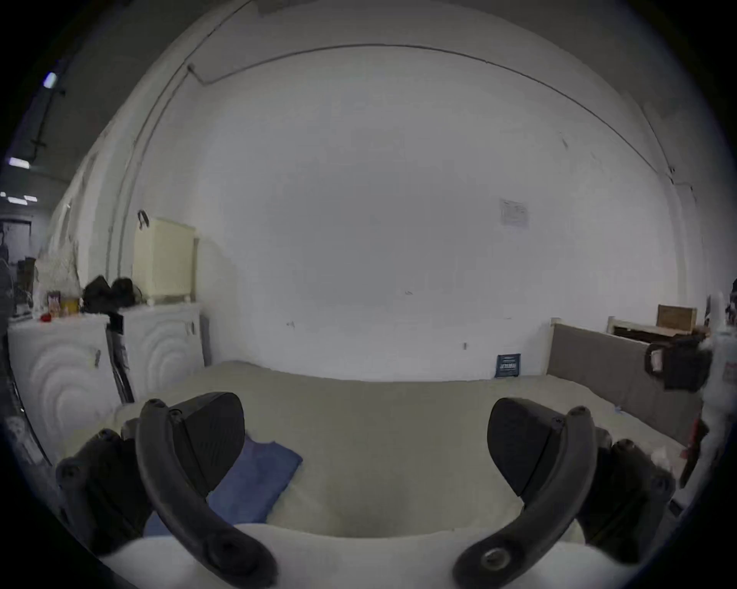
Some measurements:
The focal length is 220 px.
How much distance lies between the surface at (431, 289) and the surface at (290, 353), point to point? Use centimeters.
about 85.6 cm
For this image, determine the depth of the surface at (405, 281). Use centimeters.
about 112.0 cm
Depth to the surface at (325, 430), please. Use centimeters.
about 62.1 cm
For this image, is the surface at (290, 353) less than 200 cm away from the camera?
yep
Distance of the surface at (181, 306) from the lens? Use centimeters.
about 91.1 cm
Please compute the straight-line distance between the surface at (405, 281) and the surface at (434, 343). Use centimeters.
about 36.6 cm
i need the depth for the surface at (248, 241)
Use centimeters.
about 116.4 cm
